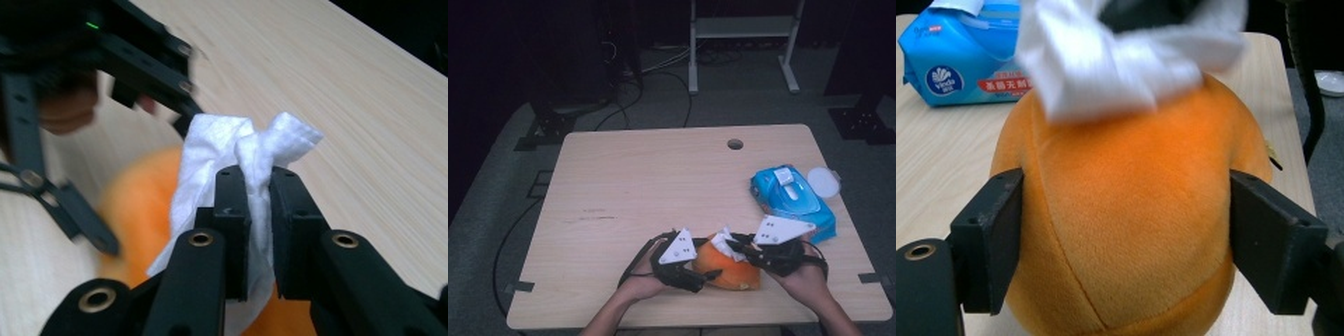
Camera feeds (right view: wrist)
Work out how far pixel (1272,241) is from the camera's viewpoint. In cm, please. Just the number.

7.5

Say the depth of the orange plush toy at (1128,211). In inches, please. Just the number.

2.9

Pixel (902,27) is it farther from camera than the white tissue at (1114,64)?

Yes

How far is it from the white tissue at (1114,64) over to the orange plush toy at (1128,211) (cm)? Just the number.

3.9

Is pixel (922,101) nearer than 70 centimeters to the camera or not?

Yes

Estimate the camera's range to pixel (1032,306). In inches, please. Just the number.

3.1

